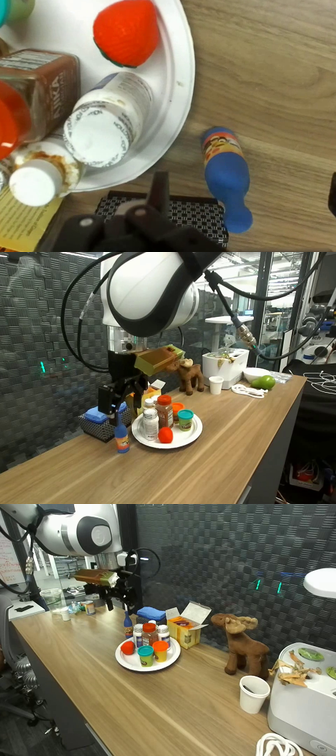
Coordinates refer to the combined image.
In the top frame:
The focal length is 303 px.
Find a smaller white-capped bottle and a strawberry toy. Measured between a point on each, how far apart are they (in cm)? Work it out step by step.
Smaller white-capped bottle: pixel (35, 182), depth ~ 17.8 cm
Strawberry toy: pixel (126, 33), depth ~ 19.3 cm
Offset in the image plane ~ 10.5 cm
Depth offset = 19.3 - 17.8 = 1.5 cm
Straight-line distance = sqrt(offset in the image plane**2 + depth offset**2) = sqrt(10.5**2 + 1.5**2) = 10.6 cm
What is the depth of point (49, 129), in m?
0.195
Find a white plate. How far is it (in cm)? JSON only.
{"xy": [181, 72], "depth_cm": 23.2}
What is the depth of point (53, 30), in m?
0.233
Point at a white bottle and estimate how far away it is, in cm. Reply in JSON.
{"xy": [96, 135], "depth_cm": 17.8}
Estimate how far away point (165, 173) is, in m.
0.152
